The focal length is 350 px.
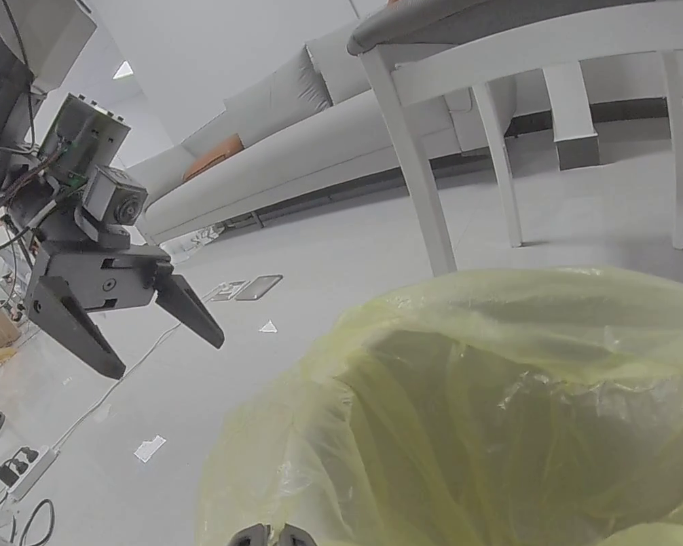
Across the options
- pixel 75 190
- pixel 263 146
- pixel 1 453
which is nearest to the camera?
pixel 75 190

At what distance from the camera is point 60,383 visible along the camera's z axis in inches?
42.17

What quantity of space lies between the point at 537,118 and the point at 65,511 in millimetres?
2322

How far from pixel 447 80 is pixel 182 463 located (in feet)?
2.10

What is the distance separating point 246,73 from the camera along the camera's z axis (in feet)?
7.53

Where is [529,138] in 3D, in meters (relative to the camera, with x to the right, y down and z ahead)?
(0.905, -0.655, 1.617)

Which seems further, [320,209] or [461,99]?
[320,209]

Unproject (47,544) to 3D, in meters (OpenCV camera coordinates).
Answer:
(-0.515, 0.472, 0.358)

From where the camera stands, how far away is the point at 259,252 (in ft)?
4.93

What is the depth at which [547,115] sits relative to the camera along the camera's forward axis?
64.97 inches

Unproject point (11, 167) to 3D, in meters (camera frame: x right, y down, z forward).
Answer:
(-0.239, -0.095, 0.193)

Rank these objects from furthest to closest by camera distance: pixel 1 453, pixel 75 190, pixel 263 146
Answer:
pixel 263 146 > pixel 1 453 > pixel 75 190

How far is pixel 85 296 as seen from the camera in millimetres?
189

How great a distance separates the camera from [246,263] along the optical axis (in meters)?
1.43

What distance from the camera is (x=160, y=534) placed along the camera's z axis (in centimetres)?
35.6

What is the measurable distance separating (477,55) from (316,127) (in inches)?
46.75

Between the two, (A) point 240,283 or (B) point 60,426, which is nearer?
(B) point 60,426

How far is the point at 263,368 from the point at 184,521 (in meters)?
0.34

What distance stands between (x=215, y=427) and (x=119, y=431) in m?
0.28

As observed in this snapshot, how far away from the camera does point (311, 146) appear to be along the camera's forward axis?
1.44 meters

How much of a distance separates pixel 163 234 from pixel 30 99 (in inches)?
94.16

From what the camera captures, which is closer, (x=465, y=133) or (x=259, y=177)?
(x=465, y=133)

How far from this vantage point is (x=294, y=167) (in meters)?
1.54
